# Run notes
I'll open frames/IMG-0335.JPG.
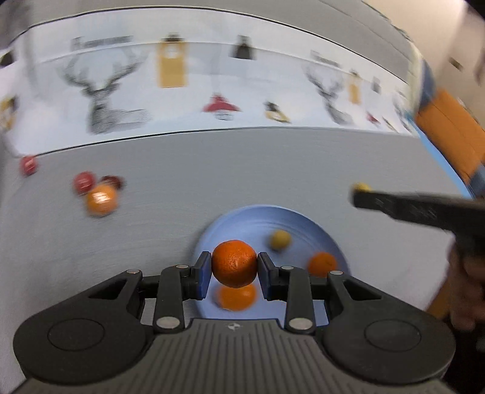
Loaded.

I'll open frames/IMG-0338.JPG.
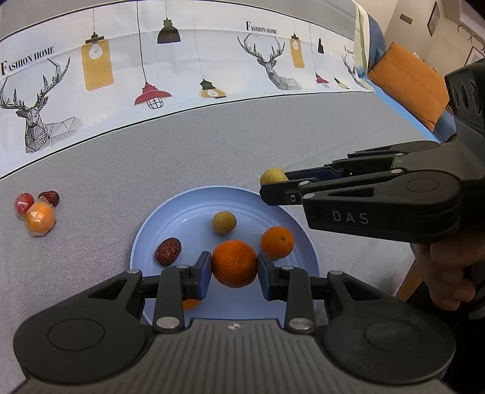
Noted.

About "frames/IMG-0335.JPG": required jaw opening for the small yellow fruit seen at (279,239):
28 millimeters
